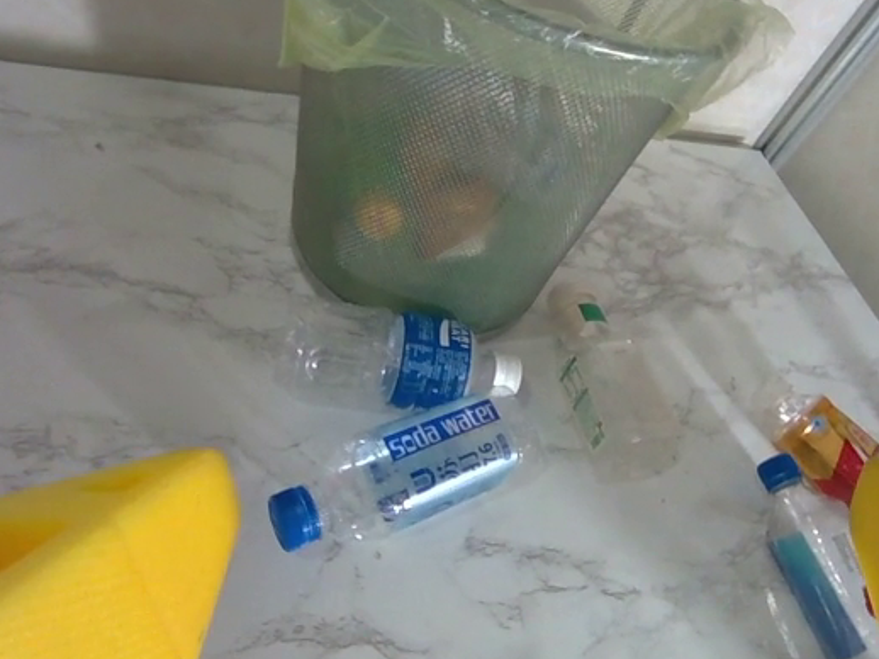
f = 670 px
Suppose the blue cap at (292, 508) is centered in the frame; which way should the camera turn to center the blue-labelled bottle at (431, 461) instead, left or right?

Right

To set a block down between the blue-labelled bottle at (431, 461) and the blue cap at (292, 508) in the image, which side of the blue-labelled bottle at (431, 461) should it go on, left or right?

Left

